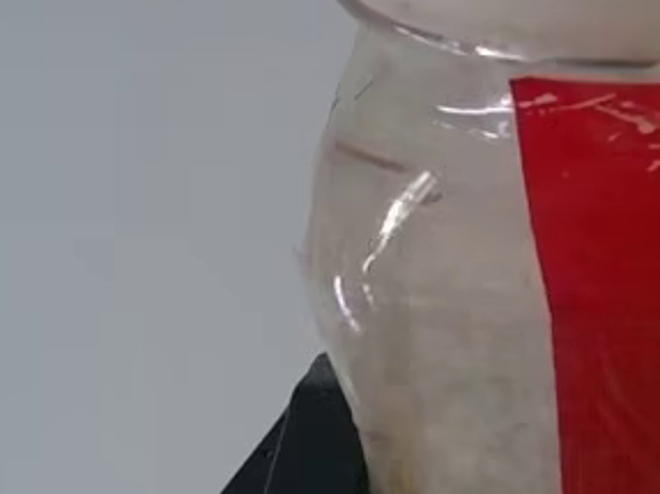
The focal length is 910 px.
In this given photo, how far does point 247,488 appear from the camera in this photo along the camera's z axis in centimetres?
7.0

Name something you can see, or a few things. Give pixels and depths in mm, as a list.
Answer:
- bottle (622,412): 57 mm

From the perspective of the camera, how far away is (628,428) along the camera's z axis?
0.057 metres

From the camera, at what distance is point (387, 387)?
0.063 m

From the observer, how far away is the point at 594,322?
5.4 centimetres

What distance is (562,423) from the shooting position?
5.8cm

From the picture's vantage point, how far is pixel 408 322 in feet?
0.197

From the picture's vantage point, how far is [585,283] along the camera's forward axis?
0.055 m
